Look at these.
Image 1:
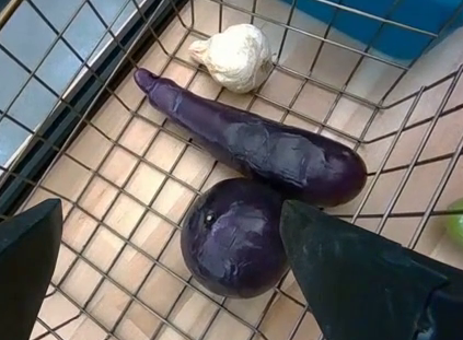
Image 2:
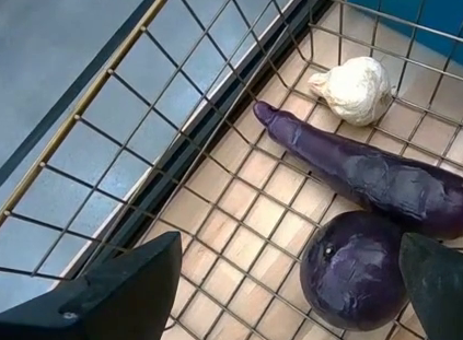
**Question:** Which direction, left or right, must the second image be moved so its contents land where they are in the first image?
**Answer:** Left

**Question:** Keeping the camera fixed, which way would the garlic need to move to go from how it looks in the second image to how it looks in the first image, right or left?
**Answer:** Left

